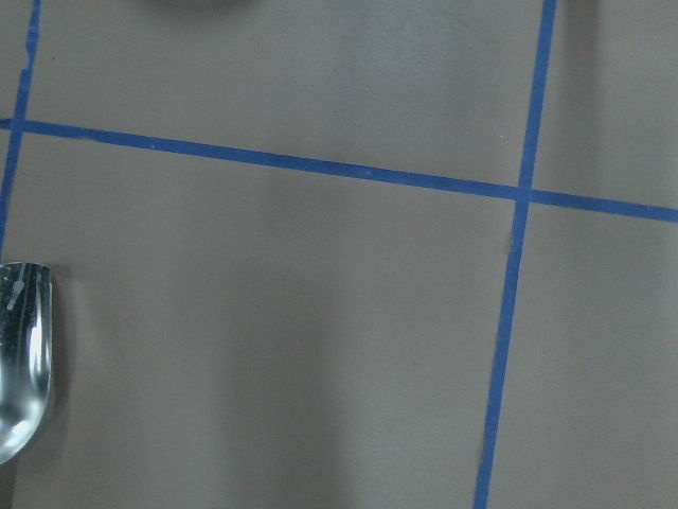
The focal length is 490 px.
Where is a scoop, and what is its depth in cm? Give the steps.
Position in the image: (24, 281)
Endpoints: (25, 263), (25, 445)
Span in pixels = 445 - 263 = 182 px
Physical span ≈ 13.6 cm
Distance = focal length × physical span / span in pixels = 490 × 13.6 / 182 = 36.6 cm
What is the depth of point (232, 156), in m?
0.383
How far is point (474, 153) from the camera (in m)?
0.374
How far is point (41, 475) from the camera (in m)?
0.383
